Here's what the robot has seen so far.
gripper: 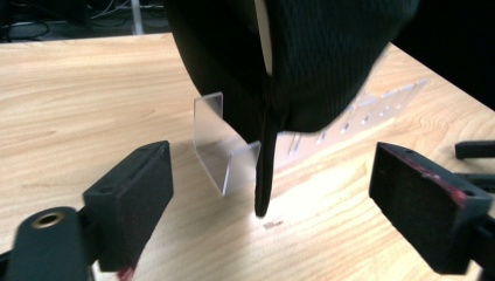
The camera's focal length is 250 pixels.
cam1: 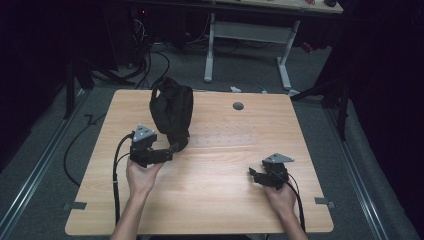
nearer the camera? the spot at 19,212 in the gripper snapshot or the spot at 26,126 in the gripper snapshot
The spot at 19,212 in the gripper snapshot.
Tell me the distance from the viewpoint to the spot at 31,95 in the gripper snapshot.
11.5 inches.
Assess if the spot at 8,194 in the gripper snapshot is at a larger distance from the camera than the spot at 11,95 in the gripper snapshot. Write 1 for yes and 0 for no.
0
